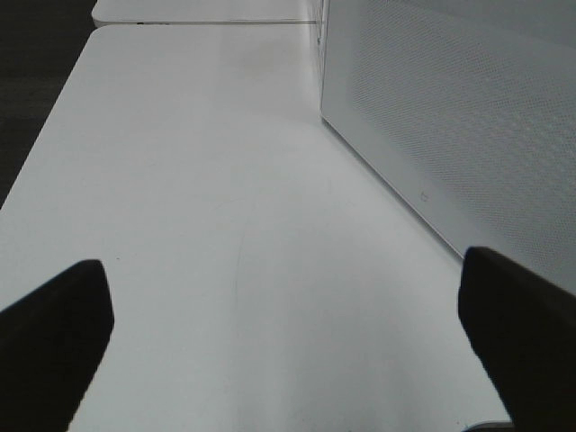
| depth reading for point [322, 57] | 49.6 cm |
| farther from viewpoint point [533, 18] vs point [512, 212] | point [512, 212] |
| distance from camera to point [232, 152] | 51.4 cm |
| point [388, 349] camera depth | 36.0 cm |
